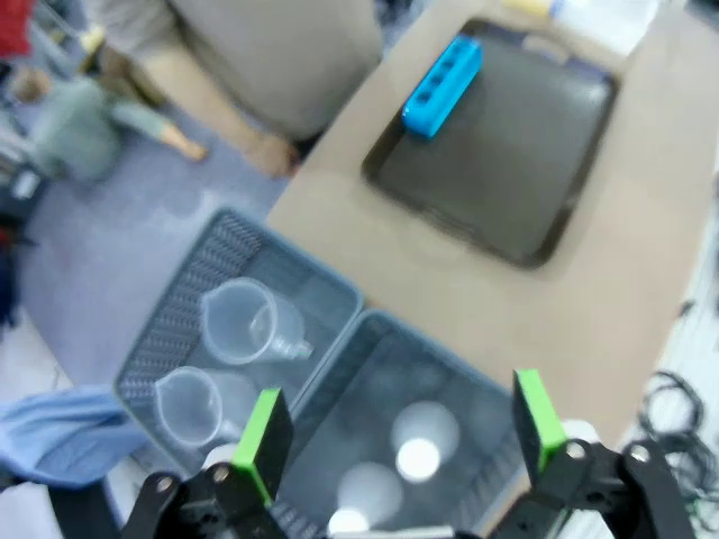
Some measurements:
Determine whether the blue rack at x=443, y=84 is positioned at a distance of less than 8 in from the camera. Yes or no? Answer: no
How far does the surface at x=219, y=72 lie from the point of view of this shot? Answer: 23.8 in
Check if the surface at x=457, y=20 is closer to camera than the surface at x=462, y=314. Yes or no? Answer: no
